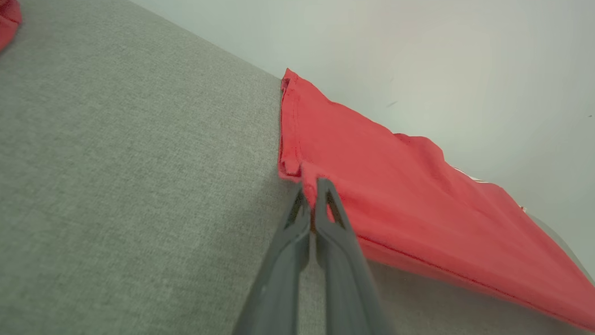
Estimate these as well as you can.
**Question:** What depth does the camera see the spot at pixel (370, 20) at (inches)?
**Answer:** 17.5 inches

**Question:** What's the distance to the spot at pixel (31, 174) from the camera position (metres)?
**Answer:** 0.127 metres

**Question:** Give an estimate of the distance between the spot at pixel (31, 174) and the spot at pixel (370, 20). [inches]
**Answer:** 18.4 inches

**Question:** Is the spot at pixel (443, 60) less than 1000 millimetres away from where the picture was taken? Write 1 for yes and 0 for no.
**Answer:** 1

